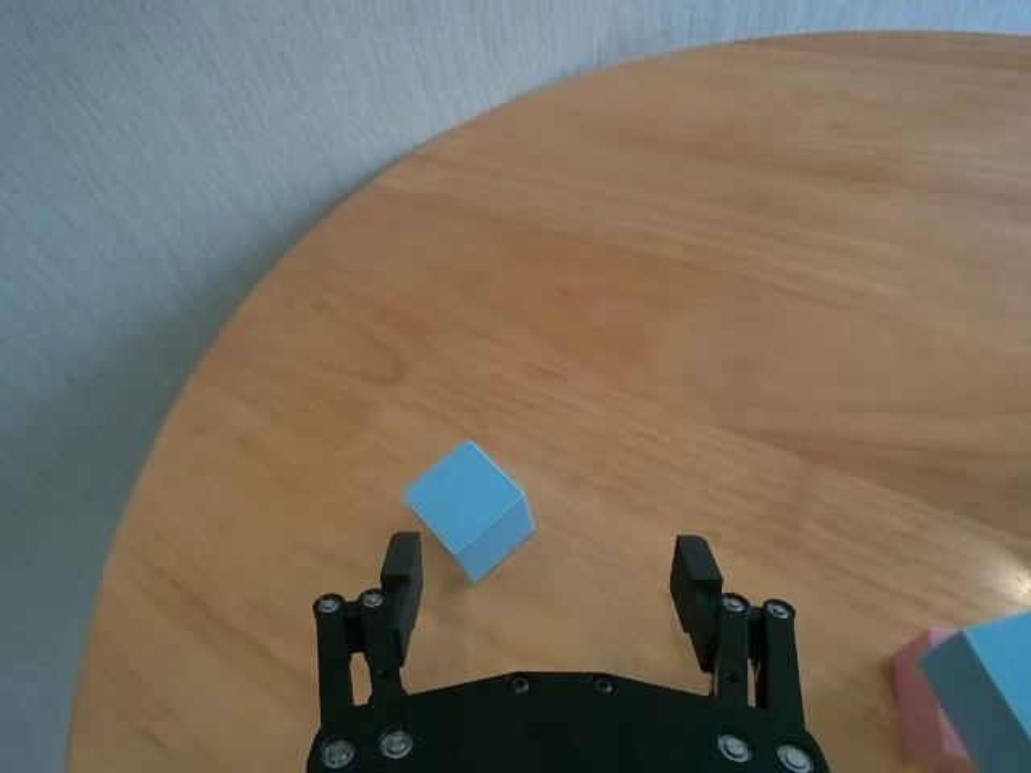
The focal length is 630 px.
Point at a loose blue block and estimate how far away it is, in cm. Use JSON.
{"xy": [469, 509], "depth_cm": 20.6}
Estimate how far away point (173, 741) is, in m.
0.207
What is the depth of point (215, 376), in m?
0.303
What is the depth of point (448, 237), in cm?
33.3
